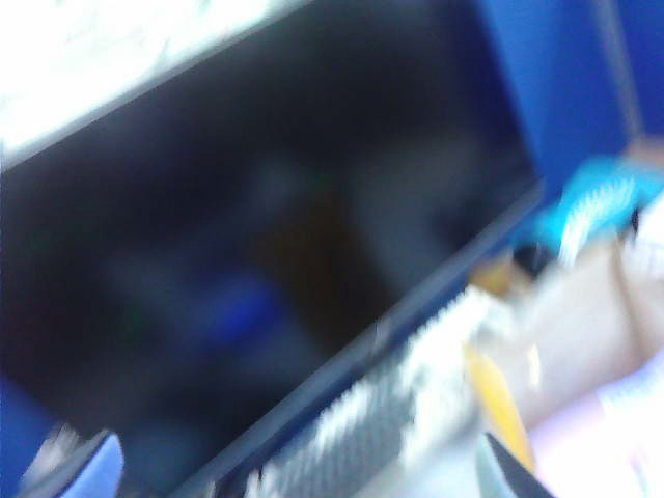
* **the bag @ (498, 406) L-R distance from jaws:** 4.4 in right
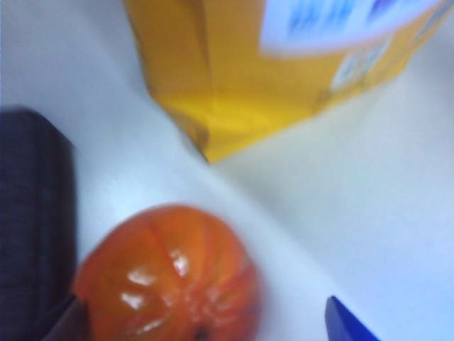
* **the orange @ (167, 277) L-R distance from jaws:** 0.5 in left
